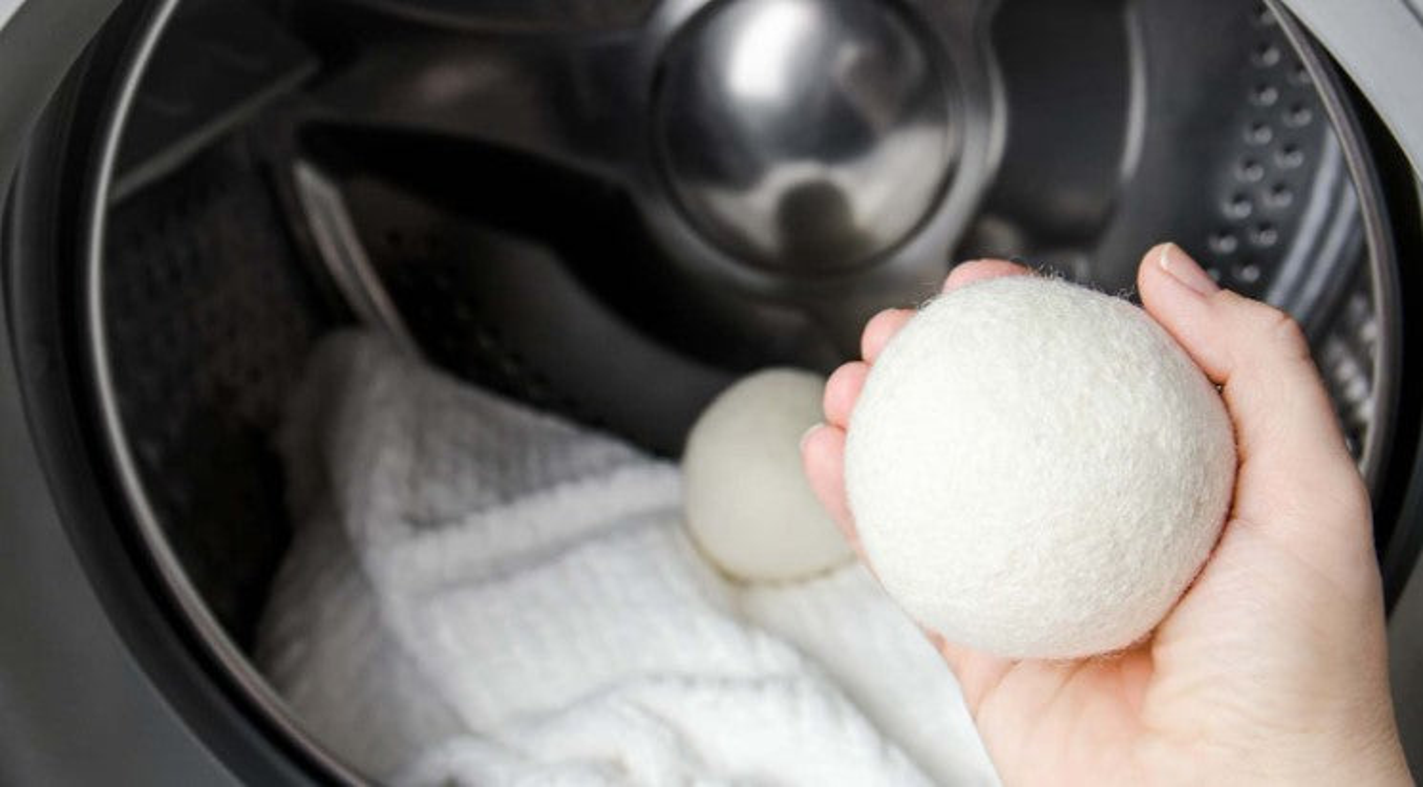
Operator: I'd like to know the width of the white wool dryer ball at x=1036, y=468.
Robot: about 7.1 centimeters
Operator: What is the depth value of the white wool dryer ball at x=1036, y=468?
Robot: about 39.7 centimeters
